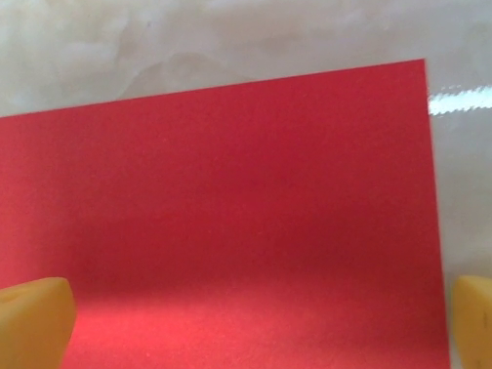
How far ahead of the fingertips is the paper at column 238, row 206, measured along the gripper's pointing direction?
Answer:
0.013 m
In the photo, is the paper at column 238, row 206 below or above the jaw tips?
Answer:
above
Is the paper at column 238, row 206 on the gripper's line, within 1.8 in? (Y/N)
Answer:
Y
